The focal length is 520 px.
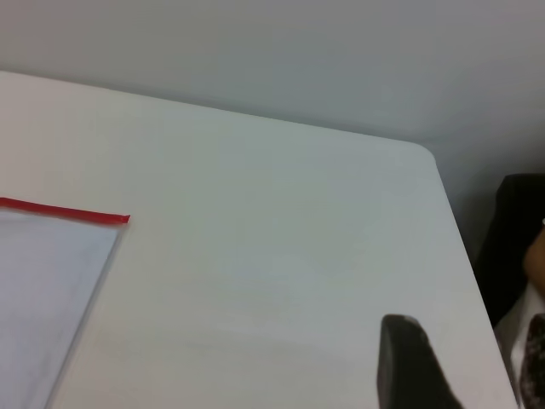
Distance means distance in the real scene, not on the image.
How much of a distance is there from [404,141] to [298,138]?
0.514 feet

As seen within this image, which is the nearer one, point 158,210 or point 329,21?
point 158,210

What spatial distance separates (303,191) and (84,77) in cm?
34.7

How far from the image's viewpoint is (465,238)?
909 mm

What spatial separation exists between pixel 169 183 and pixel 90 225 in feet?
0.329

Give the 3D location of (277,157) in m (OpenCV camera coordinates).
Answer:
(0.011, -0.064, 0.641)

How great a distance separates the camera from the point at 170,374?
40.9 cm

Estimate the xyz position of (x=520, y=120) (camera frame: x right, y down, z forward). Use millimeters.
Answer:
(354, -124, 732)

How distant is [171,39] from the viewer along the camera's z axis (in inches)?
26.07

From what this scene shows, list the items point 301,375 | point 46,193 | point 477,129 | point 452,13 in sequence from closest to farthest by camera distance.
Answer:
point 301,375
point 46,193
point 452,13
point 477,129

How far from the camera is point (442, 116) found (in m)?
0.730

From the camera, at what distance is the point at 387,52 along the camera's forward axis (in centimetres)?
66.2

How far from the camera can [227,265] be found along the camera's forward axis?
499 millimetres

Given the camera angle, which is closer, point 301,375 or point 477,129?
point 301,375

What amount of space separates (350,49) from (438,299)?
1.090 feet

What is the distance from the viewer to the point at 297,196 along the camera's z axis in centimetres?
59.4

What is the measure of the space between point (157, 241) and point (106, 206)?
0.226ft

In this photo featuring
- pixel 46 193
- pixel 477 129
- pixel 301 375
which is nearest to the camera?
pixel 301 375

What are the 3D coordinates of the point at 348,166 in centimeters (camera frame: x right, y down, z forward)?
(10.2, -5.4, 65.6)

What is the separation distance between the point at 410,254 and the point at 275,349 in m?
0.200

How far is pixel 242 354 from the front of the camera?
1.421ft

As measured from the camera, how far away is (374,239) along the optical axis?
567 millimetres

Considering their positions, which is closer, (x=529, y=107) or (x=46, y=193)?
(x=46, y=193)
